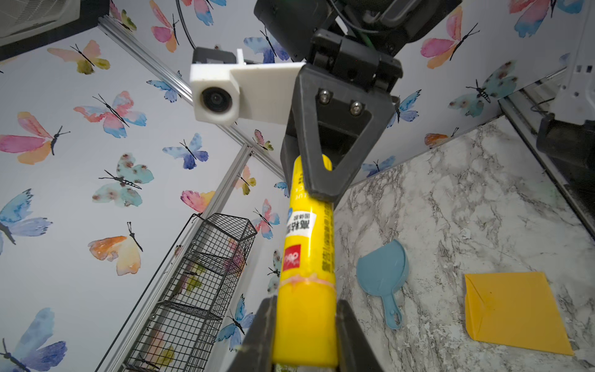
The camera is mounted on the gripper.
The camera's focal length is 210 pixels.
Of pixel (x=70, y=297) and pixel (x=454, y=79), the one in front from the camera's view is pixel (x=70, y=297).
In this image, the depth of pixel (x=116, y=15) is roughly 60.9 centimetres.
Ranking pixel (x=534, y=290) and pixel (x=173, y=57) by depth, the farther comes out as pixel (x=173, y=57).
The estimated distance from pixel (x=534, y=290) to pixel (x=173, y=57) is 101.2 centimetres.
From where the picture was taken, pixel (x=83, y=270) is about 45.2 centimetres away.
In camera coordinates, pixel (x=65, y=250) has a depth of 44.3 centimetres.
